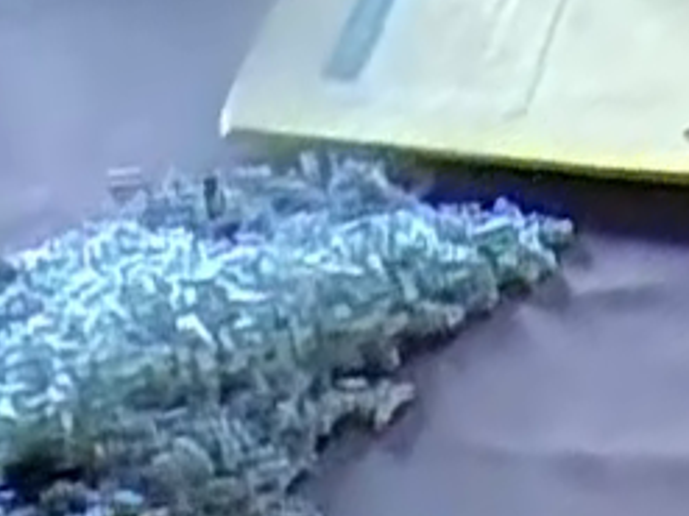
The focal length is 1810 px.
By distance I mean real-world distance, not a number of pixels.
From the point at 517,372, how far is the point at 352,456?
5.7cm

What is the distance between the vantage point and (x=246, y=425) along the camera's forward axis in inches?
19.81

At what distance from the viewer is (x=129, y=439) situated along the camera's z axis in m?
0.49

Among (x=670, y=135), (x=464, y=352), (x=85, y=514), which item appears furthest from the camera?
(x=670, y=135)

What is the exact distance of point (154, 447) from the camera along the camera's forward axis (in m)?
0.49

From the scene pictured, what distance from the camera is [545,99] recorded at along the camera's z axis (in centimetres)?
61.1

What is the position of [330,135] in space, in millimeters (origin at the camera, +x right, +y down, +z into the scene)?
(-5, -41, 599)

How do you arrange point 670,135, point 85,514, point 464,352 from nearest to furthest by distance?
1. point 85,514
2. point 464,352
3. point 670,135

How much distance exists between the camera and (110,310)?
51.4 cm

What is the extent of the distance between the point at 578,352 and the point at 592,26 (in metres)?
0.16

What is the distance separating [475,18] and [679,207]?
11.4cm

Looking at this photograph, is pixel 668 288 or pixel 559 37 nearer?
pixel 668 288

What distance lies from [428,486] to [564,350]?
2.70 inches

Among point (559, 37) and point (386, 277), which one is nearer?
point (386, 277)

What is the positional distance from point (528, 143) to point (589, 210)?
0.04 metres

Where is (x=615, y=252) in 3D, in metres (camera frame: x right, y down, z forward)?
(0.083, -0.002, 0.559)

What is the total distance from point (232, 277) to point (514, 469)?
0.10 metres

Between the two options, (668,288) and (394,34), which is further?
(394,34)

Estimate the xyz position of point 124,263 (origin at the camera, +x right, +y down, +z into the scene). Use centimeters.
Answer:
(-6.6, 0.2, 53.9)

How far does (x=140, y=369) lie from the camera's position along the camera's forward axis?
1.636 feet

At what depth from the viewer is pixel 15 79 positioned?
0.74 meters

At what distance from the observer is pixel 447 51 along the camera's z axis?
2.053ft

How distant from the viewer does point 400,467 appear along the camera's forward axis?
1.644 feet
